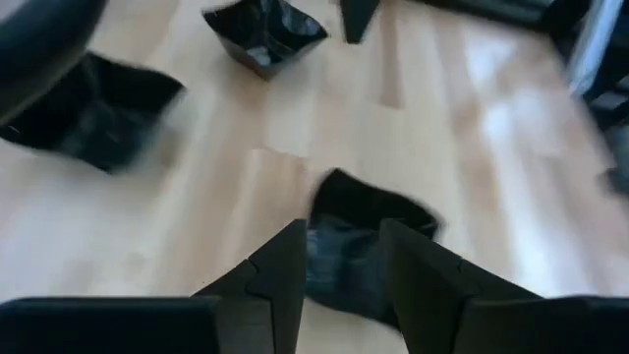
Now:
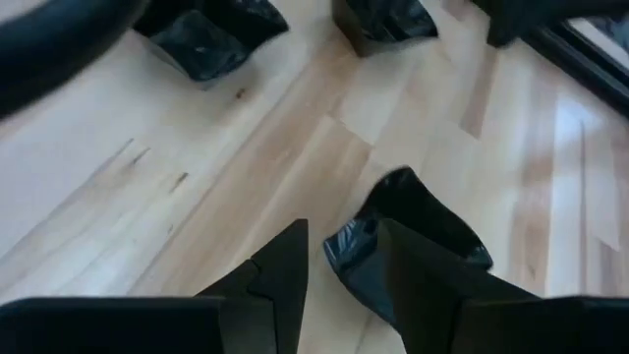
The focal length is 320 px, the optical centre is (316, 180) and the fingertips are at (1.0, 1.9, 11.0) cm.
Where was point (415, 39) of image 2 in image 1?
[308, 46]
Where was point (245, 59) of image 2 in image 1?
[152, 128]
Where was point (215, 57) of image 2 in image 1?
[132, 138]
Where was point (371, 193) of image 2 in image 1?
[315, 201]
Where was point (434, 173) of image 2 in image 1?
[372, 156]
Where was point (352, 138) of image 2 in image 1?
[284, 157]
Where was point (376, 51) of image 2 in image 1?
[279, 69]
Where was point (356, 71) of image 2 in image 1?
[267, 95]
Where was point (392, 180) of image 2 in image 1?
[330, 184]
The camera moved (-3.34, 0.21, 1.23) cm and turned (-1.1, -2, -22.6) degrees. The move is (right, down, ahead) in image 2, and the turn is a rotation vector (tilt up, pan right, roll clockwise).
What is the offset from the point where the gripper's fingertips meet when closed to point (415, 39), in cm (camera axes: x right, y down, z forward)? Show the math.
Match in image 1: (308, 46)
Lens distortion: small
With the camera's turn undone = (308, 46) rotated by (1.1, 2, 22.6) degrees = (373, 48)
Shift in x = 373 - 415 = -42 px
Pixels from centre = 373 - 316 = 57 px
Depth = (focal length * move right - pixels from centre * move ahead) / shift = (320 * (-3.34) - 57 * 1.23) / (-42) = (-1068.8 - 70.11) / (-42) = -1138.91 / (-42) = 27.1 cm
Right of the camera = (x - centre x) * depth / focal length = (415 - 316) * 27.1 / 320 = 8.4 cm
Down from the camera = (y - centre y) * depth / focal length = (39 - 180) * 27.1 / 320 = -11.9 cm
Offset = (right, down, depth) - fingertips = (8.4, -11.9, 27.1) - (1.0, 1.9, 11.0) = (7.4, -13.8, 16.1) cm
Between the fingers? no
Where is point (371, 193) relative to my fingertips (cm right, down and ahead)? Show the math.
Match in image 1: (315, 201)
Lens distortion: small
With the camera's turn undone = (315, 201) rotated by (1.1, 2, 22.6) degrees = (319, 195)
Shift in x = 319 - 371 = -52 px
Pixels from centre = 319 - 316 = 3 px
Depth = (focal length * move right - pixels from centre * move ahead) / shift = (320 * (-3.34) - 3 * 1.23) / (-52) = (-1068.8 - 3.69) / (-52) = -1072.49 / (-52) = 20.6 cm
Right of the camera = (x - centre x) * depth / focal length = (371 - 316) * 20.6 / 320 = 3.5 cm
Down from the camera = (y - centre y) * depth / focal length = (193 - 180) * 20.6 / 320 = 0.8 cm
Offset = (right, down, depth) - fingertips = (3.5, 0.8, 20.6) - (1.0, 1.9, 11.0) = (2.5, -1.1, 9.6) cm
Between the fingers? no
